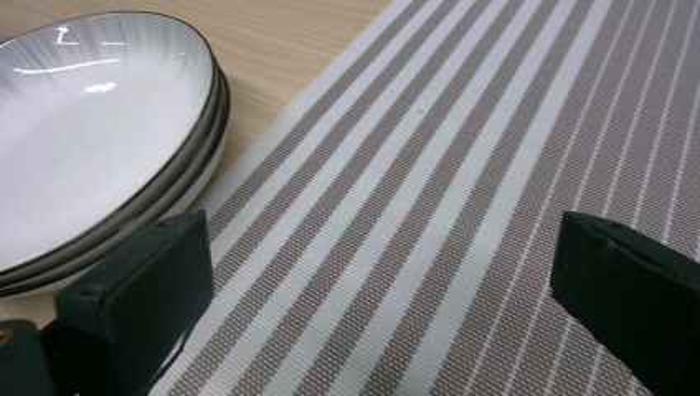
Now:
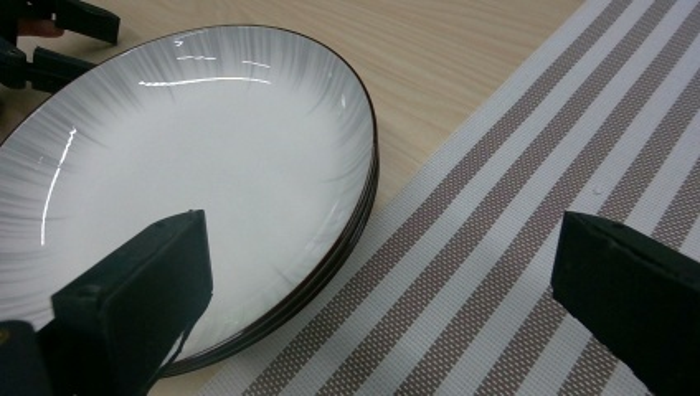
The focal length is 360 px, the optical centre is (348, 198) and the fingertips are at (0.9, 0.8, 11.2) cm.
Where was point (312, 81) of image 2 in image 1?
[175, 56]
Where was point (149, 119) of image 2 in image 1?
[30, 105]
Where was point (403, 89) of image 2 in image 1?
[268, 58]
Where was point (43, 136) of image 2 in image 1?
out of view
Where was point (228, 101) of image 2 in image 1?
[108, 82]
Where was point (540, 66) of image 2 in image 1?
[381, 27]
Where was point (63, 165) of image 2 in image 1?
out of view
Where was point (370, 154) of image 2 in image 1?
[221, 106]
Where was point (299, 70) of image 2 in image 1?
[164, 47]
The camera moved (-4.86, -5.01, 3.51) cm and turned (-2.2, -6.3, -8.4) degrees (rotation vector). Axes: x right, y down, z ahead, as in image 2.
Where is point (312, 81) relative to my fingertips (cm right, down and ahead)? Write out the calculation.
Same point in image 1: (175, 56)
Lens distortion: small
Corrected for the turn = (175, 56) rotated by (2.2, 6.3, 8.4) degrees = (241, 26)
Shift in x = 241 - 312 = -71 px
Pixels from centre = 241 - 348 = -107 px
Depth = (focal length × move right - pixels from centre × move ahead) / shift = (360 × (-4.86) - (-107) × 3.51) / (-71) = (-1749.6 - (-375.57)) / (-71) = -1374.03 / (-71) = 19.4 cm
Right of the camera = (x - centre x) × depth / focal length = (312 - 348) × 19.4 / 360 = -1.9 cm
Down from the camera = (y - centre y) × depth / focal length = (81 - 198) × 19.4 / 360 = -6.3 cm
Offset = (right, down, depth) - fingertips = (-1.9, -6.3, 19.4) - (0.9, 0.8, 11.2) = (-2.8, -7.1, 8.2) cm
If I closed now, would that point be between the fingertips? no
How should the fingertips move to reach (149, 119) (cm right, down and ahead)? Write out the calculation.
Same point in image 1: (30, 105)
Lens distortion: small
Corrected for the turn = (30, 105) rotated by (2.2, 6.3, 8.4) degrees = (107, 59)
Shift in y = 59 - 119 = -60 px
Pixels from centre = 59 - 198 = -139 px
Depth = (focal length × move down - pixels from centre × move ahead) / shift = (360 × (-5.01) - (-139) × 3.51) / (-60) = (-1803.6 - (-487.89)) / (-60) = -1315.71 / (-60) = 21.9 cm
Right of the camera ≈ -12.3 cm
Down from the camera ≈ -4.9 cm
Offset = (right, down, depth) - fingertips = (-12.3, -4.9, 21.9) - (0.9, 0.8, 11.2) = (-13.2, -5.7, 10.7) cm
If I closed now, would that point be between the fingertips? no
